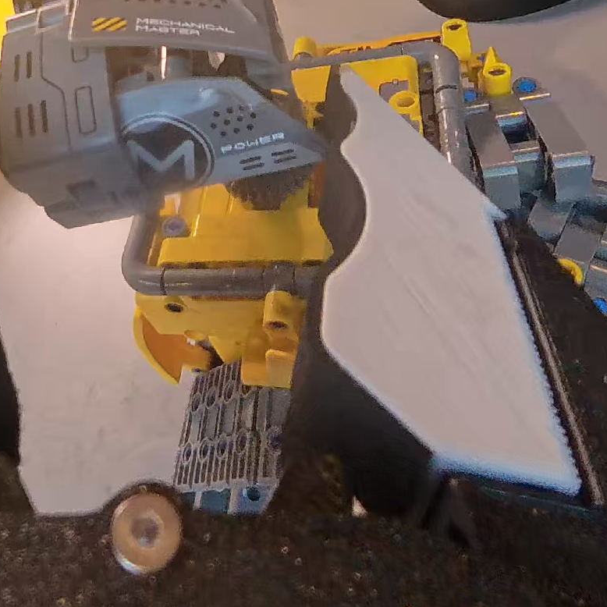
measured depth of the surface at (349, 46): 20.7 cm
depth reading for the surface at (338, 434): 8.1 cm
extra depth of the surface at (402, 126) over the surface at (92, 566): 5.8 cm
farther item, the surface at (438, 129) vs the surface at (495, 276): the surface at (438, 129)
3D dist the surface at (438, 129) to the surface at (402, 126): 6.9 cm
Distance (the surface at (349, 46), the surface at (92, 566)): 18.9 cm
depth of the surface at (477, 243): 9.5 cm
